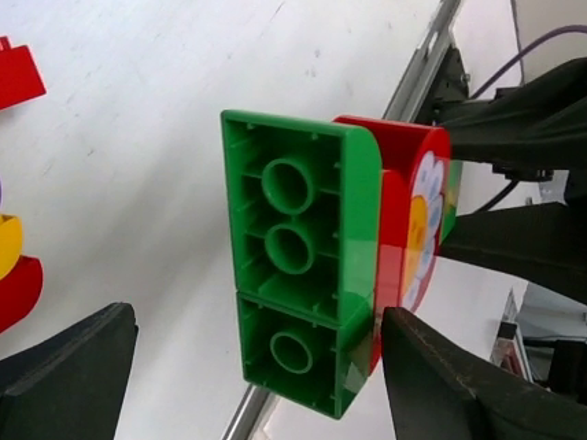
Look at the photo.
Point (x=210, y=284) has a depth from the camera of 13 inches.
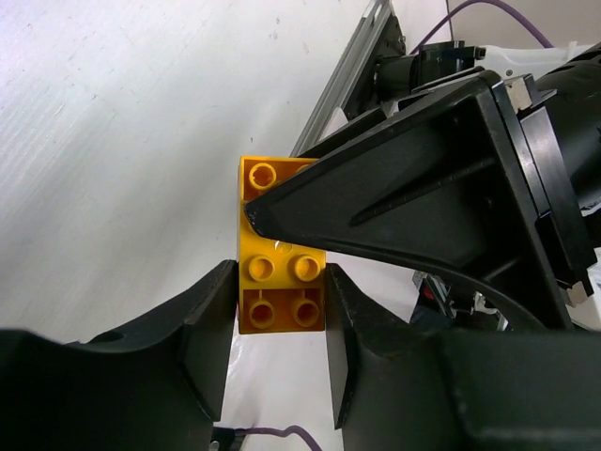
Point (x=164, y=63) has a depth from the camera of 11 inches.
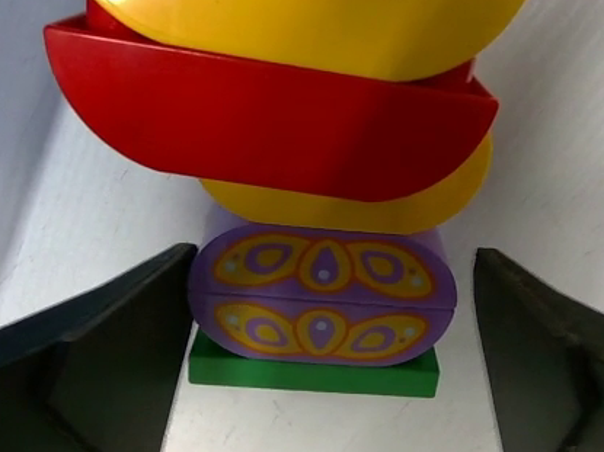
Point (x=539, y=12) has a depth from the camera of 5 inches.
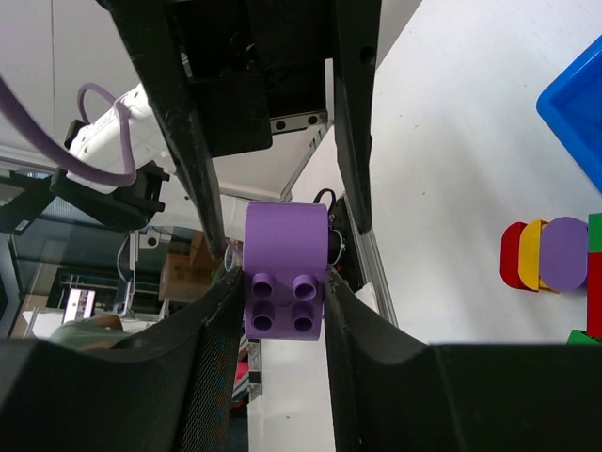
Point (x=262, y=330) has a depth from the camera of 6 inches.
